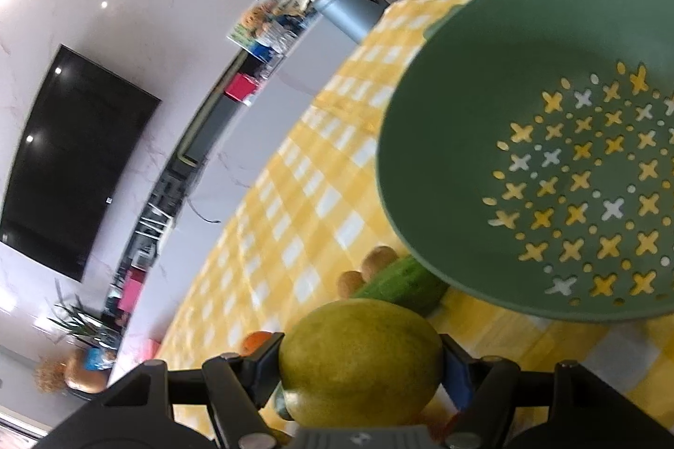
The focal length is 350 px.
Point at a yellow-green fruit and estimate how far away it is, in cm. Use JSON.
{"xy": [357, 362], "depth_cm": 10.4}
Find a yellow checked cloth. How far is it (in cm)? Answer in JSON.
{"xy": [310, 218], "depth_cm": 35.2}
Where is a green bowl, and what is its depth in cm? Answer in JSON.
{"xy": [558, 152], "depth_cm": 17.6}
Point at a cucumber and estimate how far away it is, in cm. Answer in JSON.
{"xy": [404, 283], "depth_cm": 18.7}
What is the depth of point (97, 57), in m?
1.159
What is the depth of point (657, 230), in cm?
12.1
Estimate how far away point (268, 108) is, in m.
1.487
